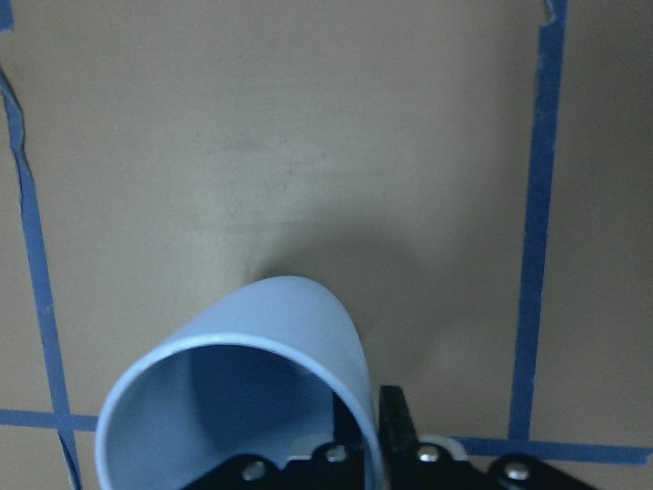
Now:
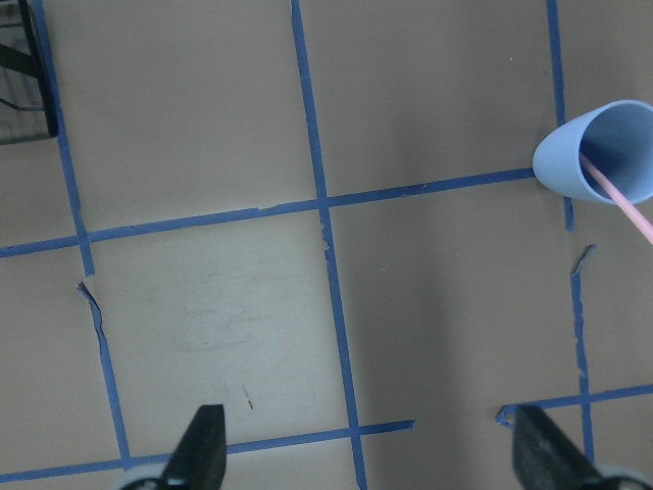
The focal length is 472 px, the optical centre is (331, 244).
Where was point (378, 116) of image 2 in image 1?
out of view
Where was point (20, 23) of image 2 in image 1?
out of view
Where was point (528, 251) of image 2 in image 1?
out of view
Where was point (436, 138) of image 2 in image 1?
out of view
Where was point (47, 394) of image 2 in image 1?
out of view
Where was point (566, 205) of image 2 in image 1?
out of view
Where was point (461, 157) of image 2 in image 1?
out of view
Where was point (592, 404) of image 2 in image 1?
out of view
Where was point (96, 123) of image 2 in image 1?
out of view
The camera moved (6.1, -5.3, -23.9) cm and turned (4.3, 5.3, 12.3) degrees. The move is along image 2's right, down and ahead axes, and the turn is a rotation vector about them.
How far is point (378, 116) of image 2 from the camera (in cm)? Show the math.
Match in image 1: out of view, so can't triangulate
Depth: about 45.7 cm
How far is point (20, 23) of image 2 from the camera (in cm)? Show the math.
Match in image 1: out of view, so can't triangulate
Depth: about 44.0 cm
